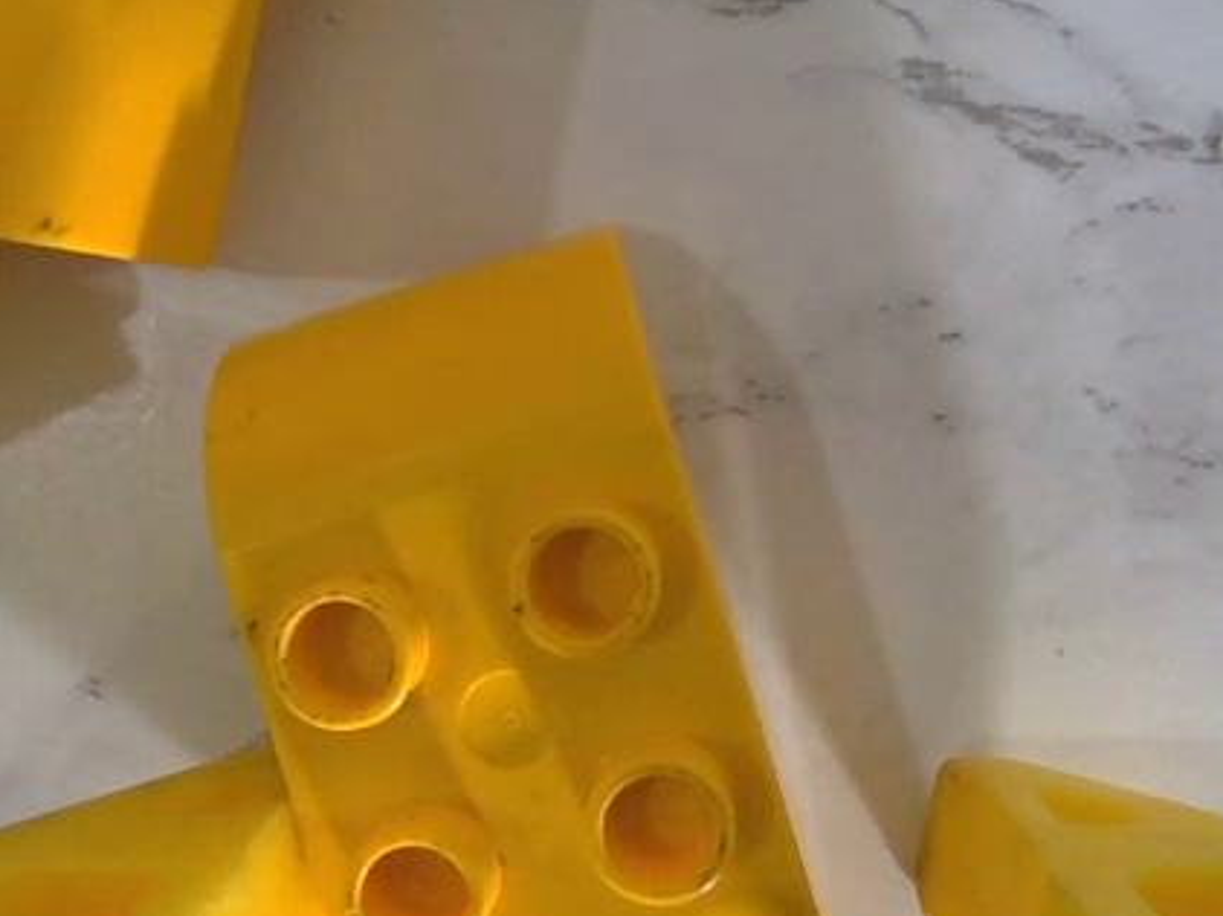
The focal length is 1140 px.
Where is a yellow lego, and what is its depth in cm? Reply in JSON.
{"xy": [534, 784], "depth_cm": 7.4}
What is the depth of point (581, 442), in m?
0.073
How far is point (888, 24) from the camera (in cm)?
9.3
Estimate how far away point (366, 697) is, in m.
0.074
